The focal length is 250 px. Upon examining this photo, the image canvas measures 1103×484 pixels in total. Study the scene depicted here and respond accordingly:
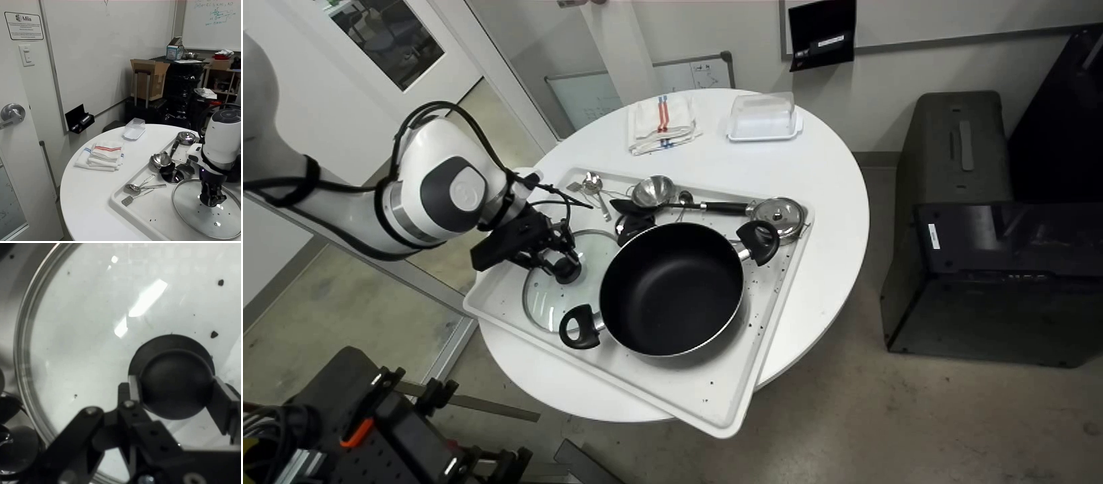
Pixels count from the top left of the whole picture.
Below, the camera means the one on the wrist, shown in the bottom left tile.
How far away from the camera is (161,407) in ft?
0.52

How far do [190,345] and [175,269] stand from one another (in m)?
0.07

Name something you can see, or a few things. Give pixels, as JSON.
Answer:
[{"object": "clear glass lid", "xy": [79, 353]}]

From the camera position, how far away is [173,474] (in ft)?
0.24

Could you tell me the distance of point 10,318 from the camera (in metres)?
0.22

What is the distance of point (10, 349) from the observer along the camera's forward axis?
22.2cm

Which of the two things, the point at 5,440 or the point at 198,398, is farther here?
the point at 5,440

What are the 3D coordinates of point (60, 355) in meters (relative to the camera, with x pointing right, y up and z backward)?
(-0.052, 0.007, -0.216)

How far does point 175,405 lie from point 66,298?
124 mm

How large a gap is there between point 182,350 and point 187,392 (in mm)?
27

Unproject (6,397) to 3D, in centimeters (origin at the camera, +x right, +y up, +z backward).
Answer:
(-10.5, -3.1, -22.9)

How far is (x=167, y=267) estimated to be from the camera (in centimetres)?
19.1

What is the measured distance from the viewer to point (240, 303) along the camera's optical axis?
0.19 meters

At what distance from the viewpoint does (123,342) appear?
0.21m

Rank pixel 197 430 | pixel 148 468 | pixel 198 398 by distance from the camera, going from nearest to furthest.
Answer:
pixel 148 468 < pixel 198 398 < pixel 197 430

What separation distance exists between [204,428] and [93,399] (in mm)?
102

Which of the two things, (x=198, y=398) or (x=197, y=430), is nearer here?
(x=198, y=398)

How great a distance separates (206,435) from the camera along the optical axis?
0.708 feet
